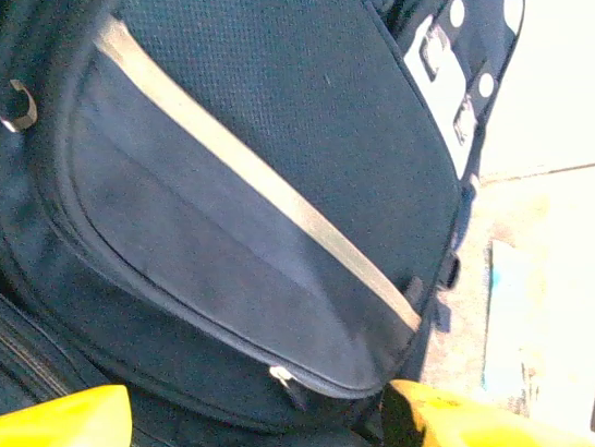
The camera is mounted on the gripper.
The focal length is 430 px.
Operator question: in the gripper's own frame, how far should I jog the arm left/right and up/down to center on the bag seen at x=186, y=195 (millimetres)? left: 24, up: 23
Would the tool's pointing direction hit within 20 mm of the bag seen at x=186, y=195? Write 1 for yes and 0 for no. 0
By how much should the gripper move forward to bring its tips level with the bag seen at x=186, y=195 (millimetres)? 72
